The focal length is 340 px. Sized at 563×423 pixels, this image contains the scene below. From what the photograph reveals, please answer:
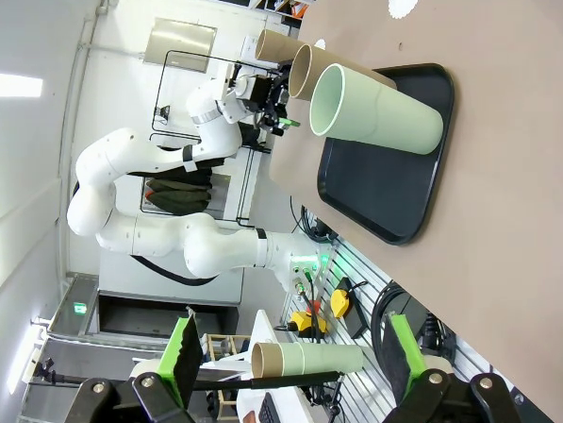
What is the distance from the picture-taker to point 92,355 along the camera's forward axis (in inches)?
130.10

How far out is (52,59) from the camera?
111.48 inches

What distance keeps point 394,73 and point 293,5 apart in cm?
332.2

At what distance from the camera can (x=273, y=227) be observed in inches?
143.65

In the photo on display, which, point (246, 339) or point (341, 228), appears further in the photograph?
point (246, 339)

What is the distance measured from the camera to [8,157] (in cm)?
237.8

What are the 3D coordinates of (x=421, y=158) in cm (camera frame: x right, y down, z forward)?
(19.4, -7.5, 44.8)

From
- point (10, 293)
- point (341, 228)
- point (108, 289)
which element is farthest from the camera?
point (108, 289)

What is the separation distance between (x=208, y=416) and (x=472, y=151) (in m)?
3.398

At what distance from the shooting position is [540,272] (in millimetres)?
255

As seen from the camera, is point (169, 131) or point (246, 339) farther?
point (169, 131)

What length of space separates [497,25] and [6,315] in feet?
12.739

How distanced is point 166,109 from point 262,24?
1.690 meters

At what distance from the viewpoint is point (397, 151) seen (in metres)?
0.500

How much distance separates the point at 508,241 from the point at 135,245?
0.859m

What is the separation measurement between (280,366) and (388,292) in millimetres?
269

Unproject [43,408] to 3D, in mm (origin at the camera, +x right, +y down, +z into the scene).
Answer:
(-2444, 1979, 2473)

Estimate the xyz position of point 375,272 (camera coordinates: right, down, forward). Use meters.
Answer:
(0.211, 0.135, 0.739)

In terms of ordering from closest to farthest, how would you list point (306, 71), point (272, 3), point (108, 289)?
point (306, 71) < point (272, 3) < point (108, 289)

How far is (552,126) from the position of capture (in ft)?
0.835

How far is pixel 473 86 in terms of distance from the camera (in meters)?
0.359

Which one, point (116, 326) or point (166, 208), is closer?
point (166, 208)

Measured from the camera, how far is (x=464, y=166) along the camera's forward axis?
371 mm
